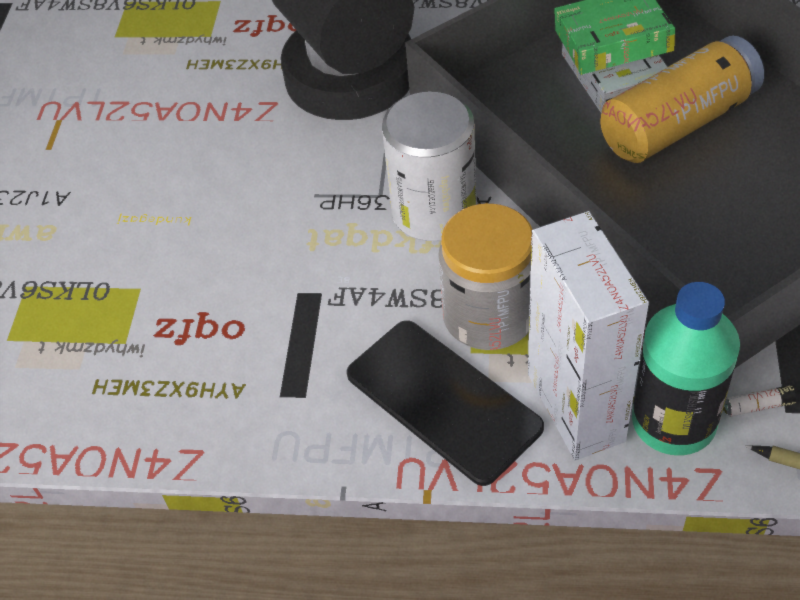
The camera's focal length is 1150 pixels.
How far away does the battery at (760, 400) sit from the point where this was shot (cm)? Return JSON.

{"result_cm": 84.8}

Checking: how far is the jar at (486, 276) from my camera right now (cm)? Return JSON.

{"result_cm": 83.5}

What's the range from the camera to point (365, 289) (cm)? Return JSON.

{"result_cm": 95.6}

Do you think the can at (429, 162) or the bottle at (685, 372) is closer to the camera? Return JSON.

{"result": "bottle"}

Which object has the greater depth, point (302, 78) or point (691, 398)? Return JSON.

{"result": "point (302, 78)"}

What's the straight distance from point (302, 78) over to the can at (429, 162) (cm)? Return JSON.

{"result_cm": 22.6}

Find the depth of point (663, 1). Report lengths in cm. Return JSON.

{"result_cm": 115.0}

